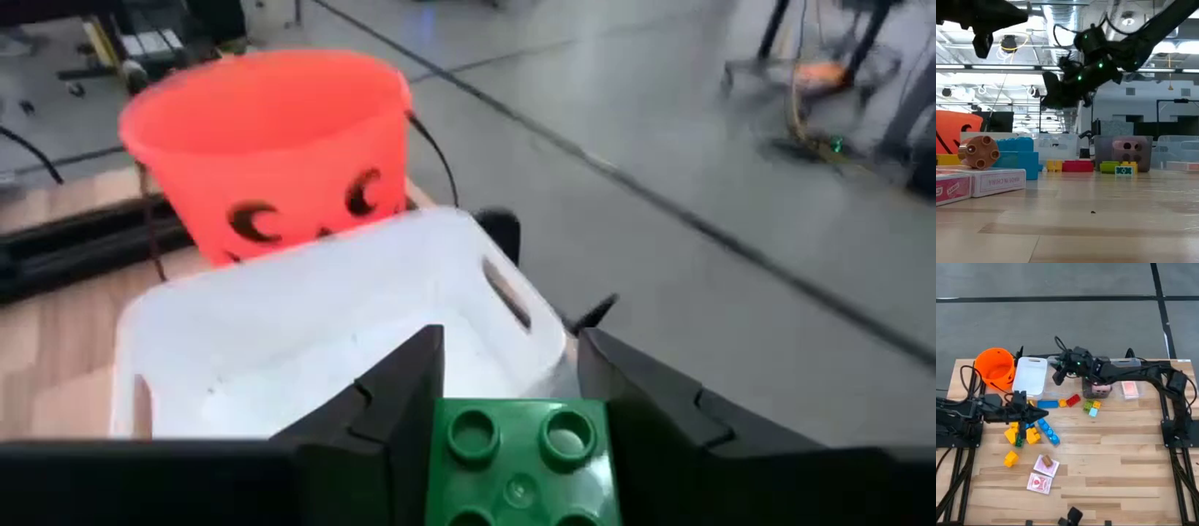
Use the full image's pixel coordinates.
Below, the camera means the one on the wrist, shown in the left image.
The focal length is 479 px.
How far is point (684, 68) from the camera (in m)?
3.094
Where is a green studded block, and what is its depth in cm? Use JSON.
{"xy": [521, 454], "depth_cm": 8.3}
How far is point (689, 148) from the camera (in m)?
2.304
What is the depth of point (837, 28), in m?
2.886
